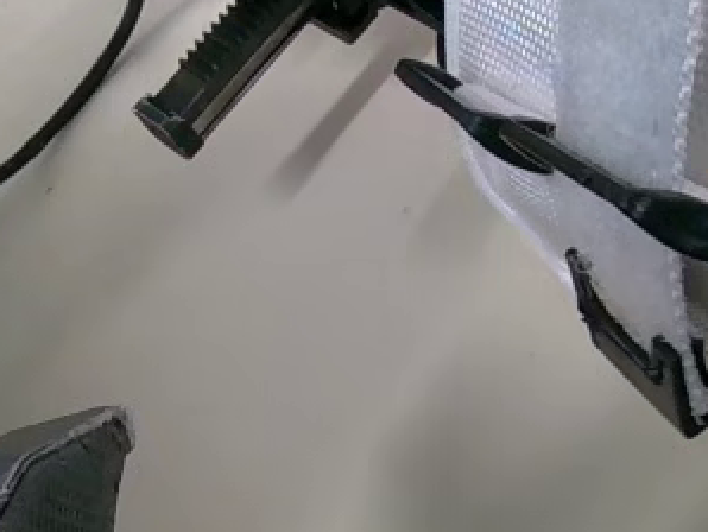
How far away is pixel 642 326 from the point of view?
0.11 metres

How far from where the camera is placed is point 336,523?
196 millimetres

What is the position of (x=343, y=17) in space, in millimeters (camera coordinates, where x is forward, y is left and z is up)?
(207, 2, 53)

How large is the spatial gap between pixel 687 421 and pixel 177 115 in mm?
121

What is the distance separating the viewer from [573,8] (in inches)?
3.84

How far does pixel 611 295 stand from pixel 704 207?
1.06 inches

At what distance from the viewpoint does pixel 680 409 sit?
0.11 metres

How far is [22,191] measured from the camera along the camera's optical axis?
341mm

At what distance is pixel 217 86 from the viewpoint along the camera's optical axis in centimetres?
19.5

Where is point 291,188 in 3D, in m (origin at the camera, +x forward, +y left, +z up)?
(0.262, 0.018, 0.021)

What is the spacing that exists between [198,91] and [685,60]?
12.3 centimetres

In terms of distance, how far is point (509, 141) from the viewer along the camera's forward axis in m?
0.11

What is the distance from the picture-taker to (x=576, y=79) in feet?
0.33

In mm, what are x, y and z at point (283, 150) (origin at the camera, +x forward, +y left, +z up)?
(271, 20, 32)

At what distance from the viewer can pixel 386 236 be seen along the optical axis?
9.19 inches
